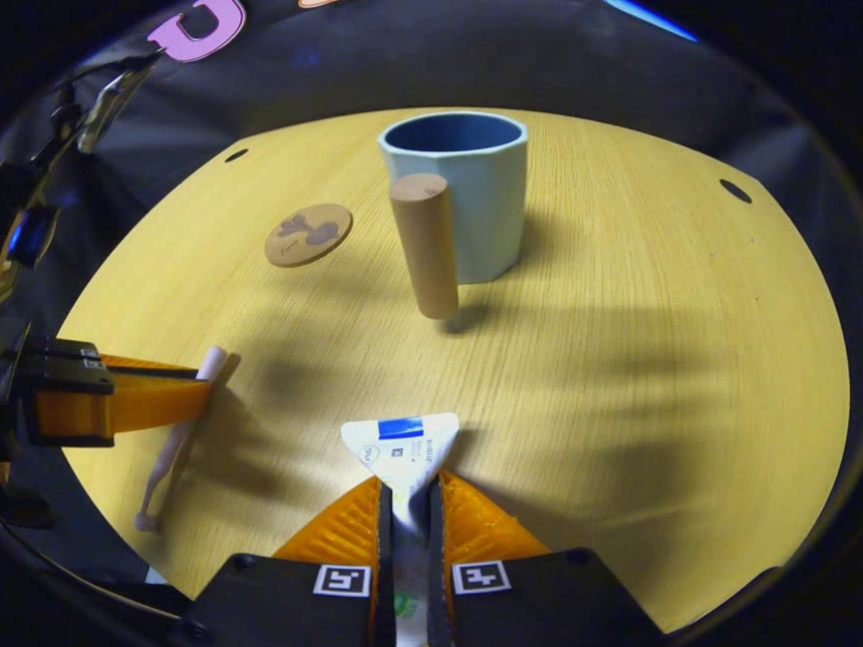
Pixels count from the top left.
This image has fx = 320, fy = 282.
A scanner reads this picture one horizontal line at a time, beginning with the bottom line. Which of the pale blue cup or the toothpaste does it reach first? The toothpaste.
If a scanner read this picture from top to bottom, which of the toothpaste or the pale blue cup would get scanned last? The toothpaste.
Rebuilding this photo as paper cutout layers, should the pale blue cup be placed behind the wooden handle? Yes.
